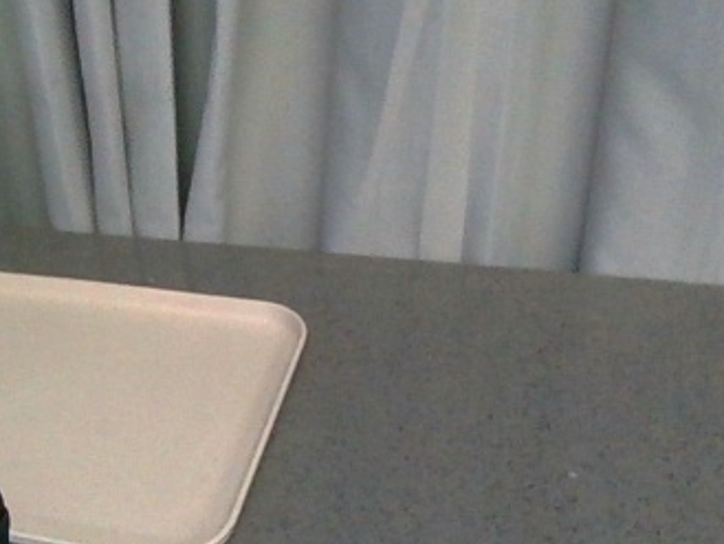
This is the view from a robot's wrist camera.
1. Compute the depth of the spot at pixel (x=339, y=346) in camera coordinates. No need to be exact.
I'd say 56 cm.
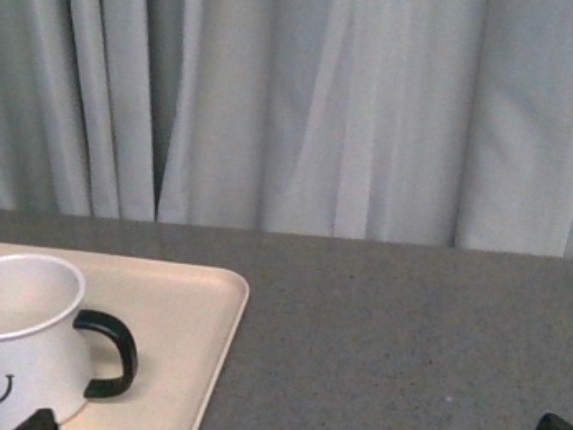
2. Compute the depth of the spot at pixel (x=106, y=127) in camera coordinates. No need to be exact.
I'd say 63 cm.
